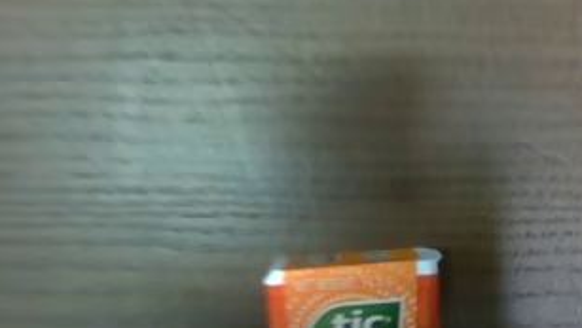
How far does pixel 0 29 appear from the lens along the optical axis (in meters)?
0.147

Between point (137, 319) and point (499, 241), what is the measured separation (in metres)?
0.087

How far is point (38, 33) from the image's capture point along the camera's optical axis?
0.146 m

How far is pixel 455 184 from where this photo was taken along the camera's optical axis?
0.142m

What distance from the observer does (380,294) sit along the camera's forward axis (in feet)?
0.441

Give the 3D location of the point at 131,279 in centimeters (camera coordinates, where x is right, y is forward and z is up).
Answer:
(-3.6, 14.7, -2.7)

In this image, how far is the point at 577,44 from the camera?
0.138 metres

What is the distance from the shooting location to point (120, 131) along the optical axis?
5.74 inches

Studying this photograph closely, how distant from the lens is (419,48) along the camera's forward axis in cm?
14.1

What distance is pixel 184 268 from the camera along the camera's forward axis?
14.6 cm

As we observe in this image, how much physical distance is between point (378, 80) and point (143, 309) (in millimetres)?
76

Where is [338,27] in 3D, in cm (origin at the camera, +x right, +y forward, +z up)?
(1.1, 14.2, 3.1)

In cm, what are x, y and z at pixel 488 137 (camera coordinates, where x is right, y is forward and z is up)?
(4.7, 14.1, 0.6)

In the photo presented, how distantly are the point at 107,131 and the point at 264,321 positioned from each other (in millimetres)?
56

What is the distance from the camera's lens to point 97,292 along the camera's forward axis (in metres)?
0.148

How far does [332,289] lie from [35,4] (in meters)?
0.091

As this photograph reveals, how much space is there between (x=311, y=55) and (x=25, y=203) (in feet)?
0.239

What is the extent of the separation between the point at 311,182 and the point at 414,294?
0.035 meters
